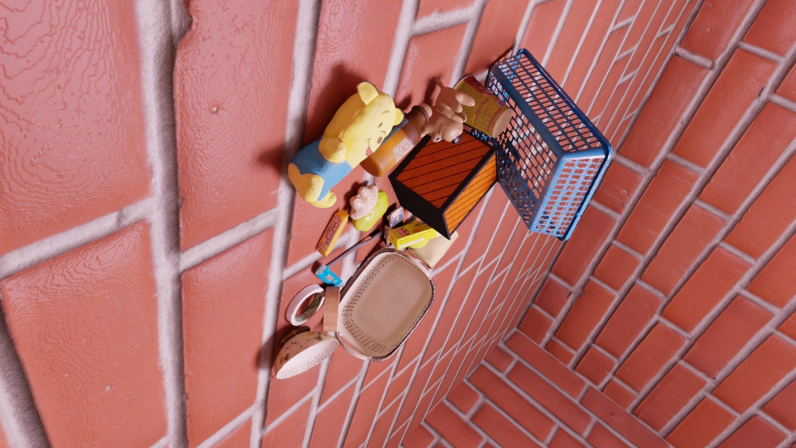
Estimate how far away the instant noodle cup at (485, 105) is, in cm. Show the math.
Edges: (454, 86), (505, 129)
Actual size ≈ 13.6 cm
Size in the image = √((505 - 454)² + (129 - 86)²) = 67 px
Focal length ≈ 570 px
Distance from the camera = focal length × actual size / size in the image = 570 × 13.6 / 67 = 115.7 cm
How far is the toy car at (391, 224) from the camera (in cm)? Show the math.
Edges: (402, 206), (383, 240)
Actual size ≈ 8.5 cm
Size in the image = √((402 - 383)² + (240 - 206)²) = 39 px
Distance from the camera = focal length × actual size / size in the image = 570 × 8.5 / 39 = 124.2 cm
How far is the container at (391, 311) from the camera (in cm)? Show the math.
Edges: (416, 259), (346, 350)
Actual size ≈ 26.1 cm
Size in the image = √((416 - 346)² + (350 - 259)²) = 115 px
Distance from the camera = focal length × actual size / size in the image = 570 × 26.1 / 115 = 129.4 cm
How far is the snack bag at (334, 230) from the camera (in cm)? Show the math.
Edges: (344, 209), (320, 254)
Actual size ≈ 9.4 cm
Size in the image = √((344 - 320)² + (254 - 209)²) = 51 px
Distance from the camera = focal length × actual size / size in the image = 570 × 9.4 / 51 = 105.1 cm
